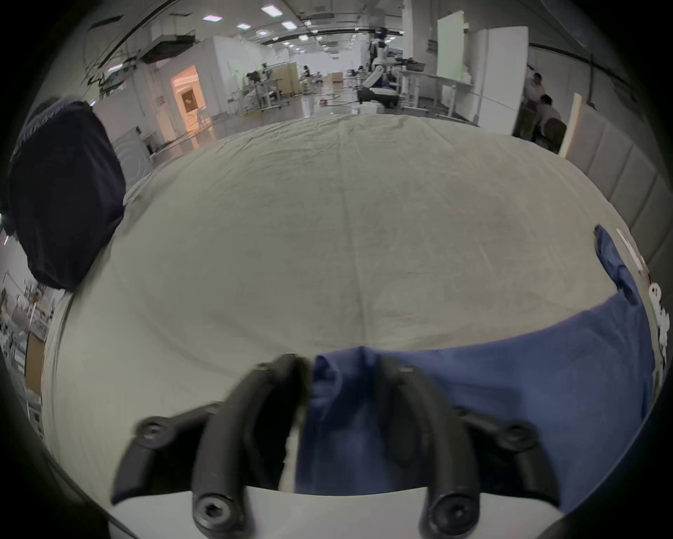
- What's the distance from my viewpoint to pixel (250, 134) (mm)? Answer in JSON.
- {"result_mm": 416}
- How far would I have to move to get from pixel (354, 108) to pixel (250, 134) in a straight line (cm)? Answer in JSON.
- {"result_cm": 326.1}
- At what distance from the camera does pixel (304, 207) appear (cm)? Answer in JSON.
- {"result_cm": 18.2}
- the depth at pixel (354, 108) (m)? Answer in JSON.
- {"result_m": 2.614}
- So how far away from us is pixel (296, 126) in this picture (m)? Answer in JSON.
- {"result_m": 0.393}
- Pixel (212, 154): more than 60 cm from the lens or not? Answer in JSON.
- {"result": false}
